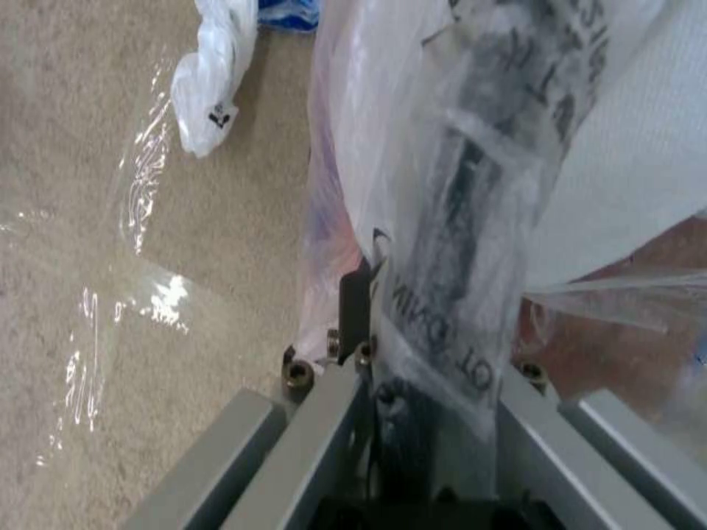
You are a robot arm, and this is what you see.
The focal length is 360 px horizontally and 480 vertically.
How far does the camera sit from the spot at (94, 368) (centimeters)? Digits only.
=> 35.1
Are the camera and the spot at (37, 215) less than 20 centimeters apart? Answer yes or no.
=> no
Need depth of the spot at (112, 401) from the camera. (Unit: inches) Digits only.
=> 14.0
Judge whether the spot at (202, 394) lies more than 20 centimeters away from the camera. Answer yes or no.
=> yes
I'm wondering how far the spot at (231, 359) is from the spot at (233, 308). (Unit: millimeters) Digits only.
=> 39
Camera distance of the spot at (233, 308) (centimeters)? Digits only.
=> 36.2
